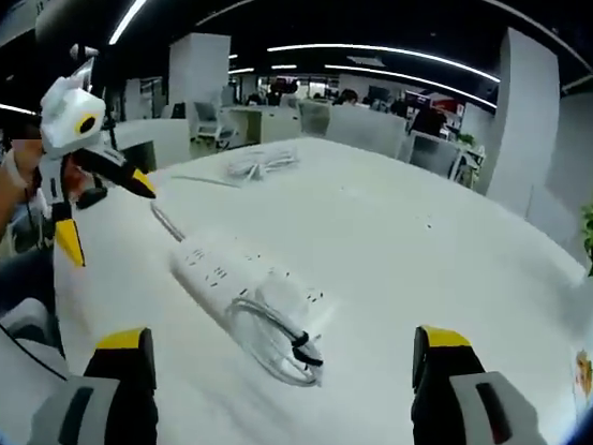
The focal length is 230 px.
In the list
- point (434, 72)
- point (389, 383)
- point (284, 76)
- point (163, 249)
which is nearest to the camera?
point (389, 383)

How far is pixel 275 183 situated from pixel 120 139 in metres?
1.828

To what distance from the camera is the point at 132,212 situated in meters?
0.374

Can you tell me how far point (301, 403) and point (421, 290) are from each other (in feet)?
0.707

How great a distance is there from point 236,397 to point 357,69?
5343mm

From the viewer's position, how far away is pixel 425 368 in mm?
67

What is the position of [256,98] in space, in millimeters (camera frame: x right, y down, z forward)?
(-707, -2342, 3754)

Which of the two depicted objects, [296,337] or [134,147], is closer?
[296,337]

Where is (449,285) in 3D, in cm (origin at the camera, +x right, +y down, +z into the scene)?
(23.3, 9.1, 27.6)

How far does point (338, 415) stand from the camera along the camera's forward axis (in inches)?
5.27

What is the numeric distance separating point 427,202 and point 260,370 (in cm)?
57.5

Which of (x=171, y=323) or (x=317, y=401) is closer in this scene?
(x=317, y=401)

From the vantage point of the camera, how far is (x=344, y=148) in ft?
3.266

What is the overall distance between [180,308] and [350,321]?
0.610 feet

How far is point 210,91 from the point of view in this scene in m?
3.598

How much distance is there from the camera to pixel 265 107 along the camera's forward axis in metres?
2.868

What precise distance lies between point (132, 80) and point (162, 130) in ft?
11.066

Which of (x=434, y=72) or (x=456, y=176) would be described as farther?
(x=434, y=72)

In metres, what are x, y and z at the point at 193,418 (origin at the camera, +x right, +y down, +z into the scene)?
(-0.080, 0.156, 0.116)

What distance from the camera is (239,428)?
117 millimetres

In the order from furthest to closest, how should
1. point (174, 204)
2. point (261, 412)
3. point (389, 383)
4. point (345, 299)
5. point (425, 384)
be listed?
point (174, 204) → point (345, 299) → point (389, 383) → point (261, 412) → point (425, 384)

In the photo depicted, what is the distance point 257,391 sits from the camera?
149 millimetres

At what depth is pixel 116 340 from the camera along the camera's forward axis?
70 mm
